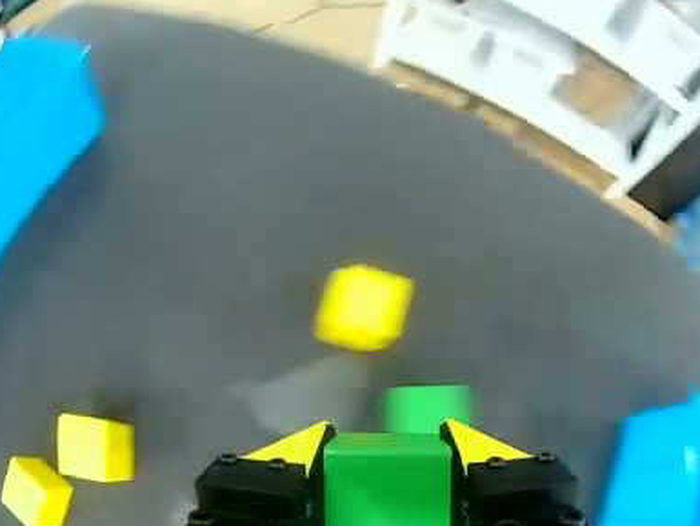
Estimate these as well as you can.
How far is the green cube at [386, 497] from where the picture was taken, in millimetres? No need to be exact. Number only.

84

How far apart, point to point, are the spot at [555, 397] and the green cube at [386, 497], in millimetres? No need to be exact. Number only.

162

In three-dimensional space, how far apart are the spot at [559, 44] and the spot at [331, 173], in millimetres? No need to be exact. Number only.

1336

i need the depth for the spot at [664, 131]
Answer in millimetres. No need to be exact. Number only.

1003

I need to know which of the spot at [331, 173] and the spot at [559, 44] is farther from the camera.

spot at [559, 44]

